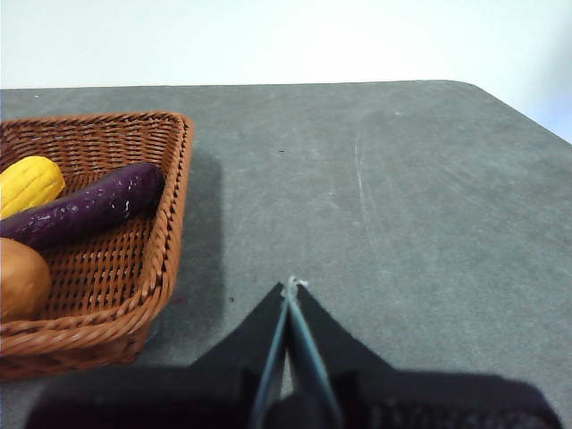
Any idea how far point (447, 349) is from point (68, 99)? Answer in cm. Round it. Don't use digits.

Sixty-three centimetres

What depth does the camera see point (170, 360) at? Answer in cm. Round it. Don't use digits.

Twenty-five centimetres

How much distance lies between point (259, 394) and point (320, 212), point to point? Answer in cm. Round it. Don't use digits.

Thirty-one centimetres

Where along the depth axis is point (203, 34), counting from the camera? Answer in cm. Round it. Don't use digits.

Sixty-six centimetres

